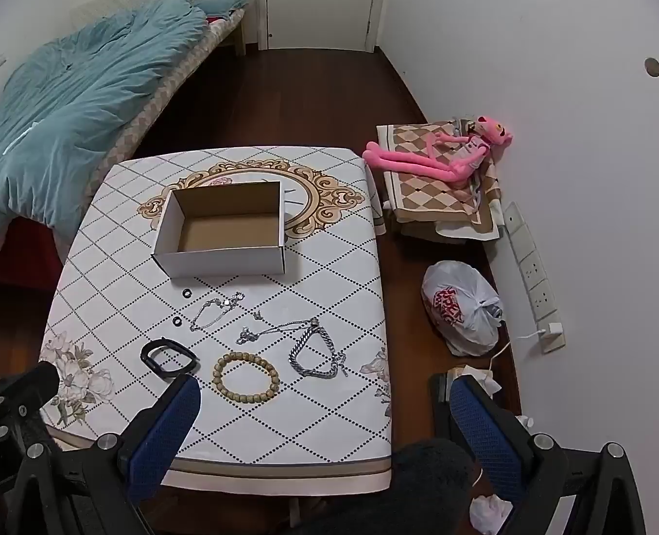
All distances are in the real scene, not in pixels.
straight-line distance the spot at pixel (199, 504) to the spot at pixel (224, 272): 674 mm.
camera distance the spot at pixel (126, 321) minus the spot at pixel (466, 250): -651 mm.
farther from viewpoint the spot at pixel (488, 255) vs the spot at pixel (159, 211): The spot at pixel (488, 255).
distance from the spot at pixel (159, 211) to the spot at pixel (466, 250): 977 mm.
